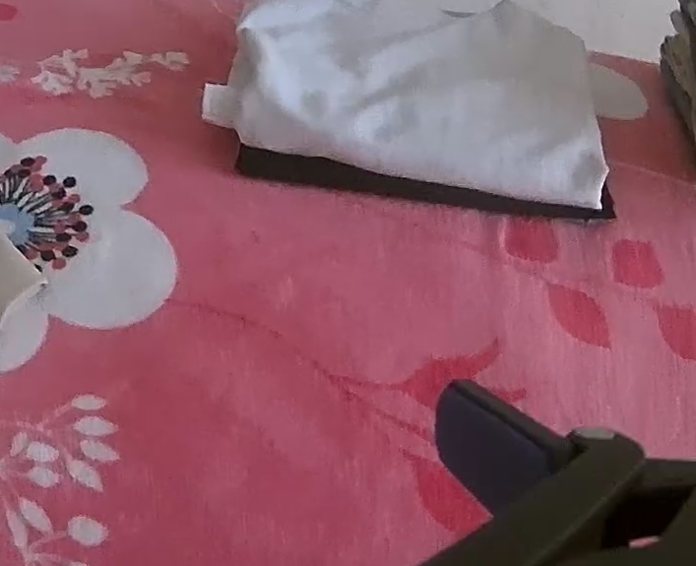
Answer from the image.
The distance between the lens and the point at <389, 388> is 17.5 inches.
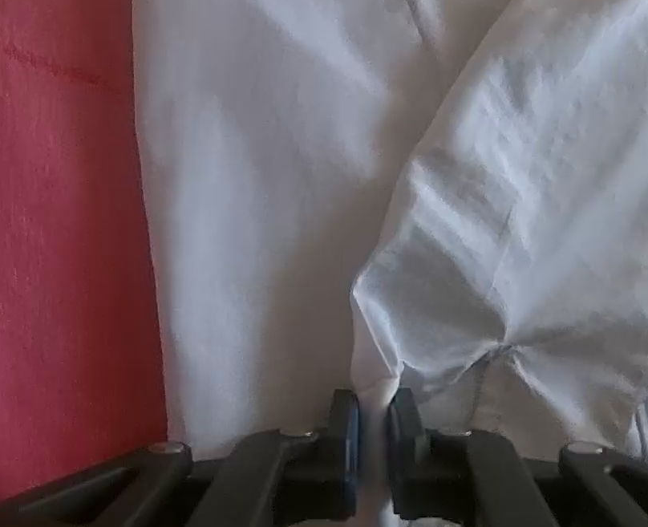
The distance between the lens and the point at <623, 240> is 7.5 inches.
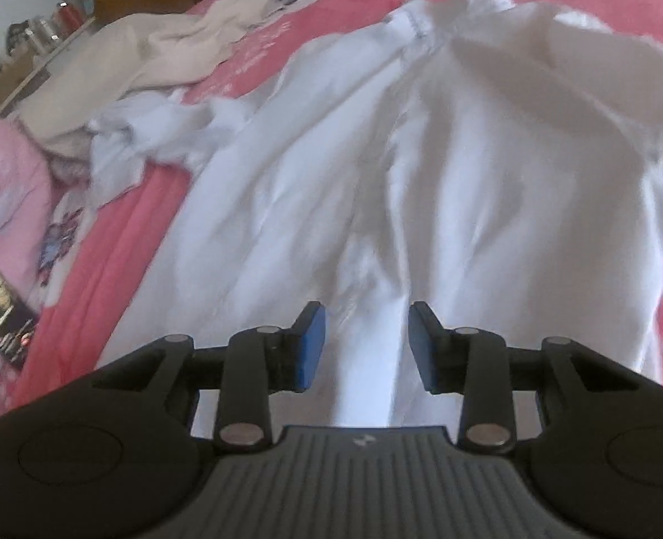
The distance between the lens and the point at <166, 235> is 13.8 inches.
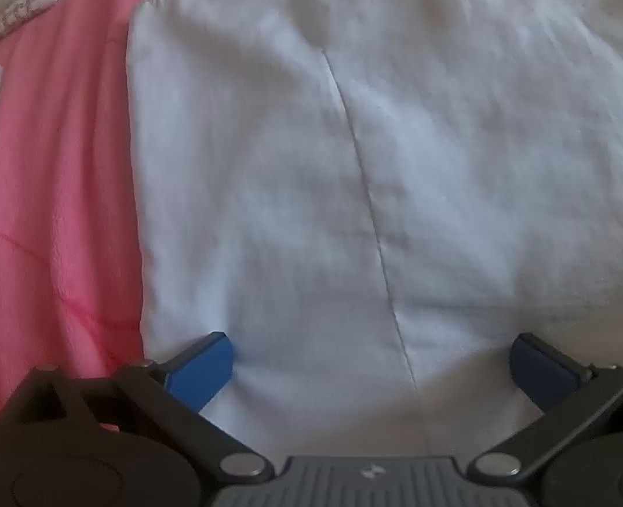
The distance between the lens and the point at <459, 196> is 6.0 inches.
